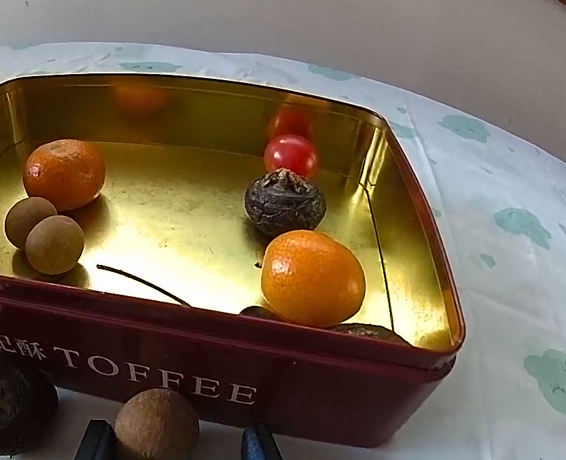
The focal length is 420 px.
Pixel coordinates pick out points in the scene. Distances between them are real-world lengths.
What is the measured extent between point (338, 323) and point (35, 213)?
0.436 feet

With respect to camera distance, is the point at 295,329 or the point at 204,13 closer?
the point at 295,329

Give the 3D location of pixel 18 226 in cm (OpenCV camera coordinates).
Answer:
(-11.1, -0.6, 15.3)

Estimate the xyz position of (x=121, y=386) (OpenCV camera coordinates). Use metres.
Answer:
(-0.049, 0.047, 0.113)

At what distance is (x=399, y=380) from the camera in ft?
0.34

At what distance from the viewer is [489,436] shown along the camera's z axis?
0.14 meters

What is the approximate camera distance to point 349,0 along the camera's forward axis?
0.53 m

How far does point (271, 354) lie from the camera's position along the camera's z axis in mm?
99

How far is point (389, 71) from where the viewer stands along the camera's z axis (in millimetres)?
572

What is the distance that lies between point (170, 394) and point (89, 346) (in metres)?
0.03

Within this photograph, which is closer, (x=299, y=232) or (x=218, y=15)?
(x=299, y=232)

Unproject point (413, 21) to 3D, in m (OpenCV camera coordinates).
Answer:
(0.198, -0.300, 0.524)

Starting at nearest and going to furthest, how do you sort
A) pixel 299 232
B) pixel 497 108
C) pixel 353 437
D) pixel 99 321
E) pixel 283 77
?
pixel 99 321
pixel 353 437
pixel 299 232
pixel 283 77
pixel 497 108

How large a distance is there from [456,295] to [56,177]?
0.566 ft

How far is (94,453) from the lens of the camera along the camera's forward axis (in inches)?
3.27

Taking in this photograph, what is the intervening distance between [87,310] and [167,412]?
3.5 centimetres

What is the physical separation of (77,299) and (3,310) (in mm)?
28

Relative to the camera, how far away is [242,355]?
0.10 metres

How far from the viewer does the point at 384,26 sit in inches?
21.17

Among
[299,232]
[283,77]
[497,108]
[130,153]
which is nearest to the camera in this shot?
[299,232]

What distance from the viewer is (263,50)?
58.7 centimetres

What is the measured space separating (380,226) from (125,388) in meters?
0.15

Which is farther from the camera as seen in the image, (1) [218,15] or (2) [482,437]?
(1) [218,15]
